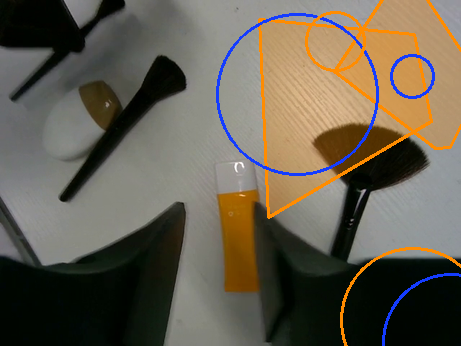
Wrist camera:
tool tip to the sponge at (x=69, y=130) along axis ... 13 cm
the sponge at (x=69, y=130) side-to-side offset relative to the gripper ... left 16 cm
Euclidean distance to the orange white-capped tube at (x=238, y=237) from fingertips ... 10 cm
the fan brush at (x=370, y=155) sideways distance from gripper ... right 11 cm
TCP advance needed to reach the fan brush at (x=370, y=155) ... 7 cm
